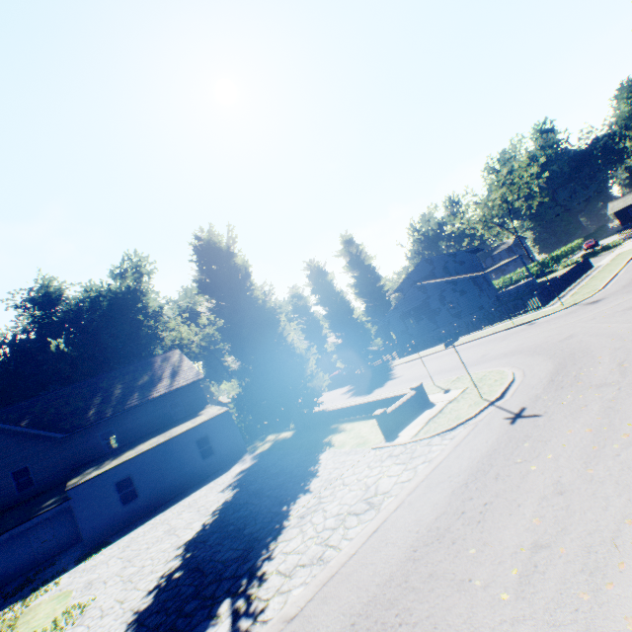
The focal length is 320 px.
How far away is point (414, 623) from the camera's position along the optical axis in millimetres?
4336

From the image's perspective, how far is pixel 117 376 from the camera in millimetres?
28938

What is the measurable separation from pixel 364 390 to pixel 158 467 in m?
15.4

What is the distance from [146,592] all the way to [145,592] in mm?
33

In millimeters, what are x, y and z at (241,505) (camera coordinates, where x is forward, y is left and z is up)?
(12562, 2964, -7518)

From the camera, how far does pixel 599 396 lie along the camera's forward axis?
7746 mm

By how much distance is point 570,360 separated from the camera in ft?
35.5

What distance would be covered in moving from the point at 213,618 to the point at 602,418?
9.14m

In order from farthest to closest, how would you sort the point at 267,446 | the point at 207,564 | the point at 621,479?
the point at 267,446 > the point at 207,564 > the point at 621,479

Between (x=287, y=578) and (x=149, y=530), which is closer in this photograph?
(x=287, y=578)

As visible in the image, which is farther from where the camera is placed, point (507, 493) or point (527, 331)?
point (527, 331)

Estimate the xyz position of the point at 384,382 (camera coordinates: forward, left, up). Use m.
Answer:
(24.48, -5.32, -5.16)

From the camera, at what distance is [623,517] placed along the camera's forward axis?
14.4ft

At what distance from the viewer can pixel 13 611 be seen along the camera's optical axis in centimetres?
1315

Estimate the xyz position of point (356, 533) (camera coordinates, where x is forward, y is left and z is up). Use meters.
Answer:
(6.96, -0.90, -4.79)

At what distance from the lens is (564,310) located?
19.0 m

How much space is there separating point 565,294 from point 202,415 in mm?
29141

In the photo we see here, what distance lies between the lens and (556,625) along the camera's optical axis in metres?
3.53

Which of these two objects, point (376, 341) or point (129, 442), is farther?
point (376, 341)

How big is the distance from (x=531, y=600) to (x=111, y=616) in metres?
10.7

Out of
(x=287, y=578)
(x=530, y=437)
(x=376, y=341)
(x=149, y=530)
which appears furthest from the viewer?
(x=376, y=341)

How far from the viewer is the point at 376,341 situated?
39031mm

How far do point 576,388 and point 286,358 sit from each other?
50.3 ft
